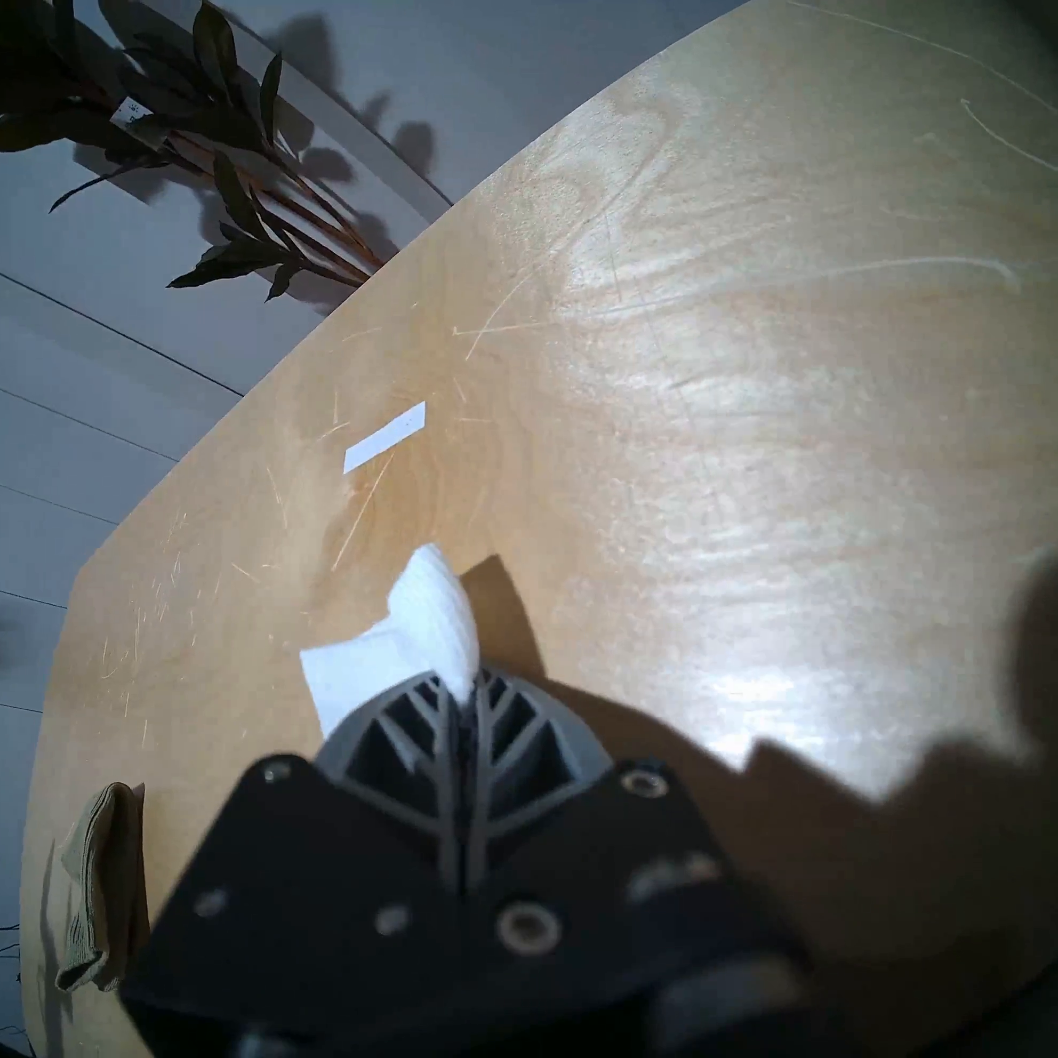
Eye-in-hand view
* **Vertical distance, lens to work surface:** 9.3 centimeters
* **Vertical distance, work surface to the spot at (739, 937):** 2.4 centimeters
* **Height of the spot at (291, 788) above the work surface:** 5.3 centimeters
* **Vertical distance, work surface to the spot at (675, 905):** 2.9 centimeters
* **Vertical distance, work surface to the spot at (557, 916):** 3.7 centimeters
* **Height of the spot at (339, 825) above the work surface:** 5.1 centimeters
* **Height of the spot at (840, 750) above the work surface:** 0.0 centimeters
